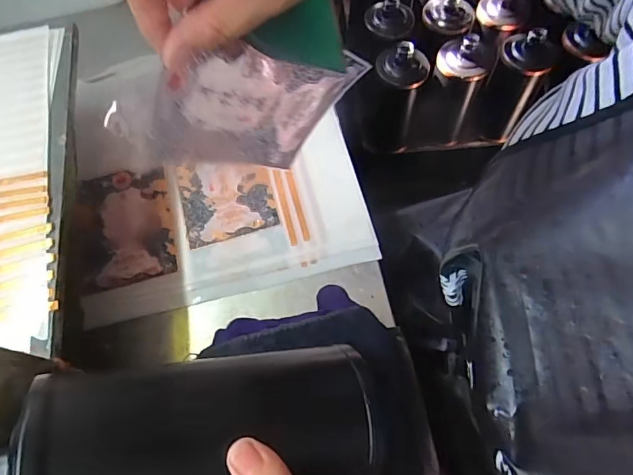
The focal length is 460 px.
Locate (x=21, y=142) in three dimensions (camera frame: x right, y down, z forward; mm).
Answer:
(-246, -79, 376)

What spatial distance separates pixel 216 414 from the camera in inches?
9.39

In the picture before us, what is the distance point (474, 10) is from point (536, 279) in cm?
65.9

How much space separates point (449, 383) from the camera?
0.40 meters

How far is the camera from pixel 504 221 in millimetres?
256

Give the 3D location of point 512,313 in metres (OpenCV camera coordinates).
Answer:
(0.102, 0.040, 0.240)

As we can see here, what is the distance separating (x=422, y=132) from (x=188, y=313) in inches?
25.37

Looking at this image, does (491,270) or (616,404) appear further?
(491,270)

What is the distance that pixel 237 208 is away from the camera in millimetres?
481

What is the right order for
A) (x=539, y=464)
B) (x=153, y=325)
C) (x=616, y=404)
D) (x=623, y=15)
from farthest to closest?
(x=153, y=325)
(x=623, y=15)
(x=539, y=464)
(x=616, y=404)

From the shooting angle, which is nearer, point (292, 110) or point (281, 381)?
point (281, 381)

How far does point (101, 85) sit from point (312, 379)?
0.49 meters

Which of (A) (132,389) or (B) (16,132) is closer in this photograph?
(A) (132,389)

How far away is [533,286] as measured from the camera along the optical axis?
0.23 metres

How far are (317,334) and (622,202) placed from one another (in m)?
0.19

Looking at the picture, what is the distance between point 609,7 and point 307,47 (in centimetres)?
18.8

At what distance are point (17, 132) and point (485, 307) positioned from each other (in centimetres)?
38.9

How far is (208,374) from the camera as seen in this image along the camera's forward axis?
0.25m

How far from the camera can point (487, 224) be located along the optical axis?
0.887 feet

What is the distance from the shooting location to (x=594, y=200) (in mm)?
209

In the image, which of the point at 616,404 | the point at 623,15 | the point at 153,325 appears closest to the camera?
the point at 616,404

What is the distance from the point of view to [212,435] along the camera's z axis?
0.23 metres

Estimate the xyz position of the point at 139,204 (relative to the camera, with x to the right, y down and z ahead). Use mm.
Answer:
(-191, -35, 489)
